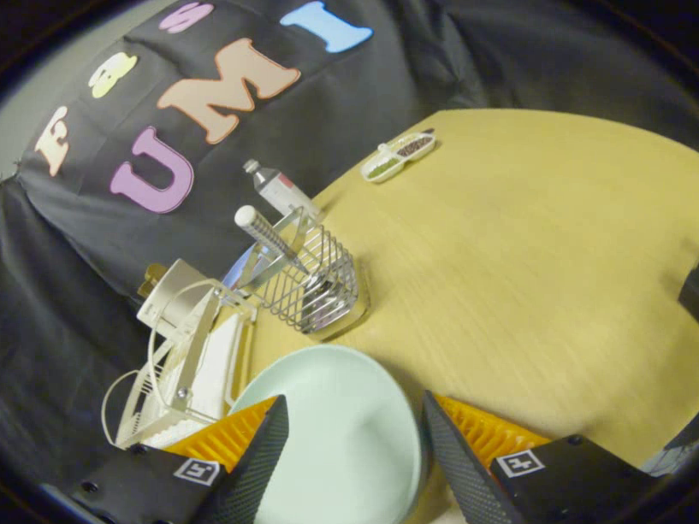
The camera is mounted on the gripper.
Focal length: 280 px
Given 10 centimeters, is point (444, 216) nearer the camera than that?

No.

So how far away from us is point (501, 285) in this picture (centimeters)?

17.9 centimeters.

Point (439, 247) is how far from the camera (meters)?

0.254 meters.

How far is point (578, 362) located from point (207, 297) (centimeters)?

44.0 centimeters.

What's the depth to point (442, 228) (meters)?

0.272 meters.

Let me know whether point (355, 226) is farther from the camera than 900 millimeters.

No.

